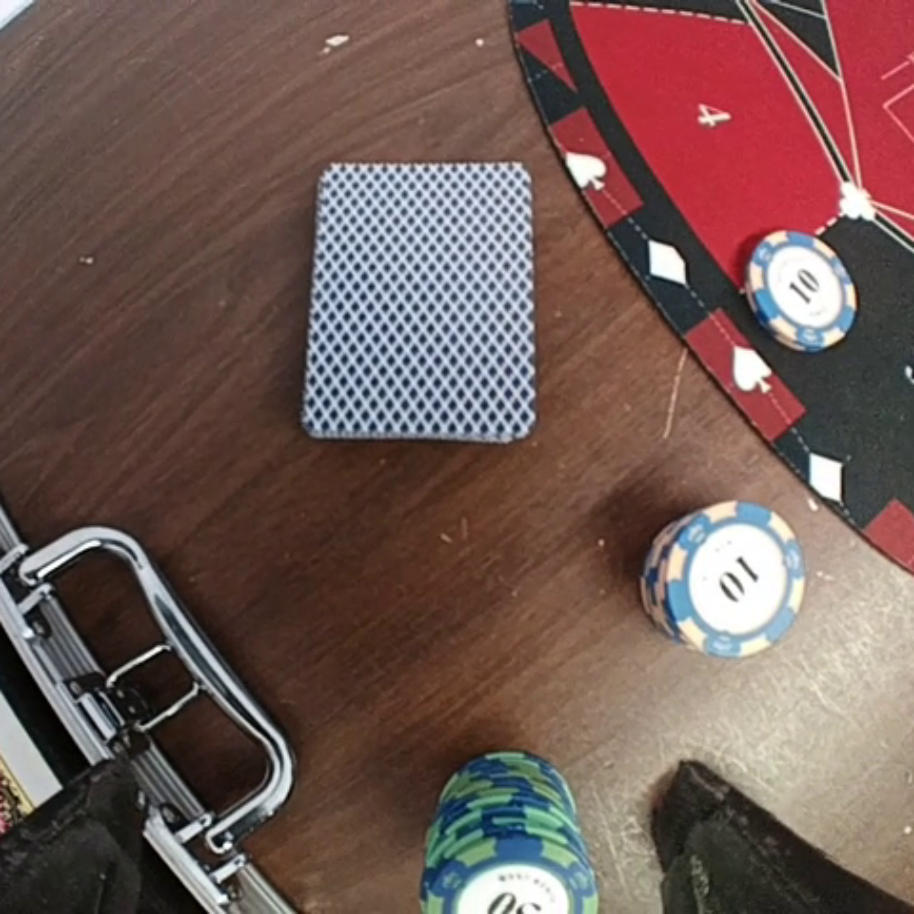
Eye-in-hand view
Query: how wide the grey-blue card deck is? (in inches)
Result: That'd be about 2.5 in.
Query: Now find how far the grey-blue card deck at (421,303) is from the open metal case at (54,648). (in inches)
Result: Approximately 5.9 in.
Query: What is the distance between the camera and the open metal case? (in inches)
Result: Roughly 6.8 in from the viewpoint.
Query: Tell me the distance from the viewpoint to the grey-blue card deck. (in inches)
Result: That's 6.9 in.
